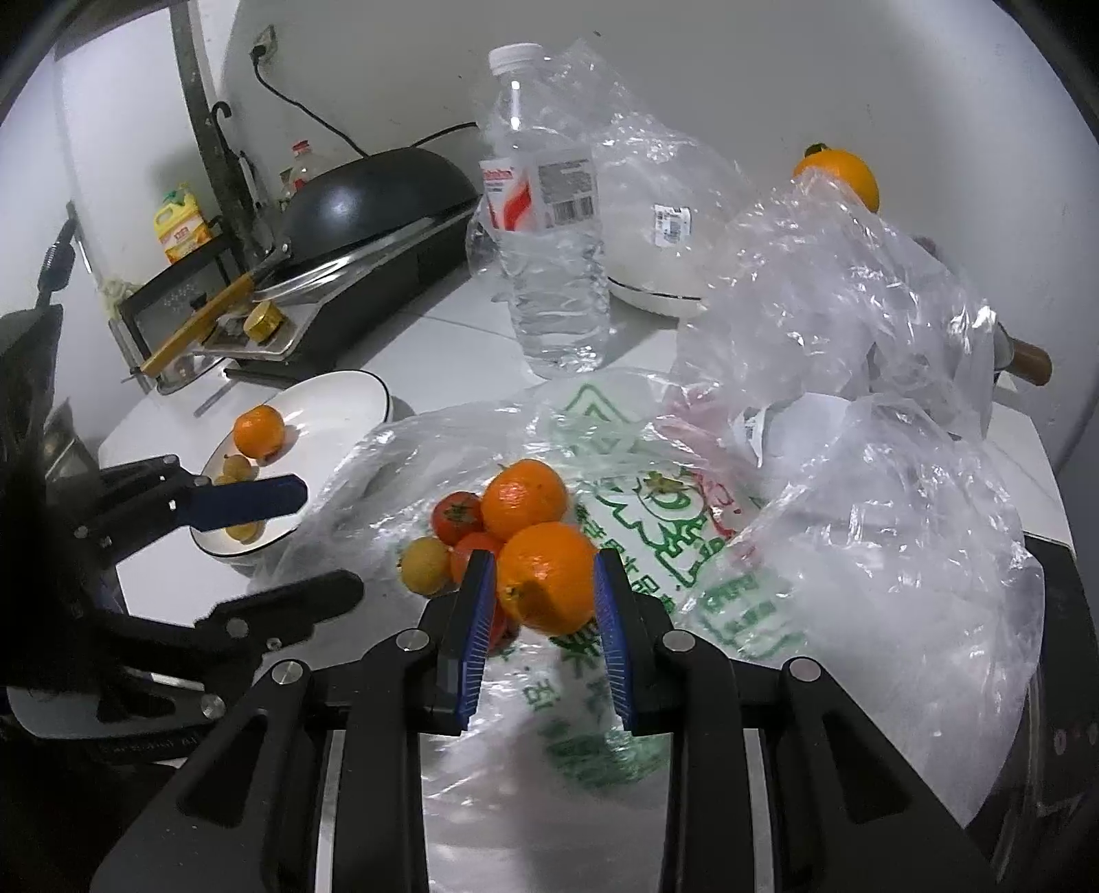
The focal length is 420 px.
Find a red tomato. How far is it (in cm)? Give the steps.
Pixel: (455, 516)
Endpoints: (445, 496), (467, 534)
Apparent size = √((467 - 445)² + (534 - 496)²) = 44 px
Physical size ≈ 2.1 cm
Distance = focal length · physical size / apparent size = 420 · 2.1 / 44 = 20.0 cm
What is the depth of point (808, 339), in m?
0.148
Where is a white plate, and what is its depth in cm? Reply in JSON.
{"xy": [334, 411], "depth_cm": 30.7}
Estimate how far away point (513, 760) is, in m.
0.129
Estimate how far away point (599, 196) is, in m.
0.296
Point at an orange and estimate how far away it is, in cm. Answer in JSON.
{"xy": [547, 565], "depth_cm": 14.8}
